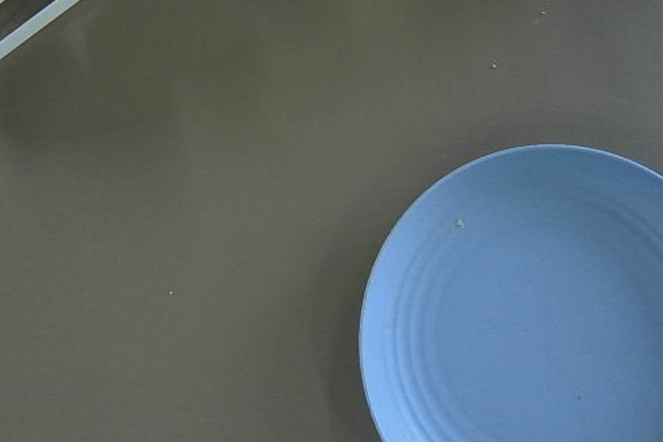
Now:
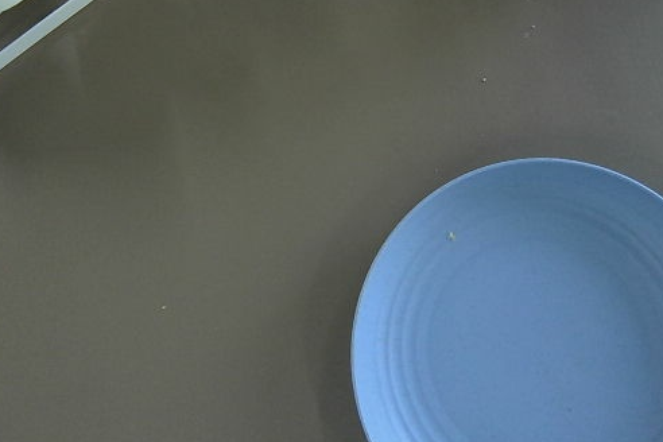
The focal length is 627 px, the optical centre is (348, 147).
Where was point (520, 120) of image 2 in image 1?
[530, 107]
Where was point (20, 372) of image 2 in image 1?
[27, 358]
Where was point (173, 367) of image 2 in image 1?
[179, 353]
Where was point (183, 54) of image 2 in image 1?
[191, 40]
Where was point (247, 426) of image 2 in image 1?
[254, 413]
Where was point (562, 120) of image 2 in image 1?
[572, 107]
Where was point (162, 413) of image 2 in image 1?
[169, 399]
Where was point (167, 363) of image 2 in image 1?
[174, 349]
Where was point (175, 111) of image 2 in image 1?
[183, 97]
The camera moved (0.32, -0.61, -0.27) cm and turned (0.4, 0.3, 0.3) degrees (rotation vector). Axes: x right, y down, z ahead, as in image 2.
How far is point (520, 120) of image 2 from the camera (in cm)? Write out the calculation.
In image 1: (530, 107)
Lens distortion: small
Without the rotation = (530, 107) rotated by (-0.4, -0.3, -0.3) degrees = (526, 111)
Disparity in y = 111 - 120 = -9 px, too small to triangulate
Depth ≈ 40.3 cm
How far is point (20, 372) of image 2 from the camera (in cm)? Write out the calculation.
In image 1: (27, 358)
Lens distortion: small
Without the rotation = (27, 358) rotated by (-0.4, -0.3, -0.3) degrees = (23, 365)
Disparity in y = 365 - 372 = -7 px, too small to triangulate
Depth ≈ 38.4 cm
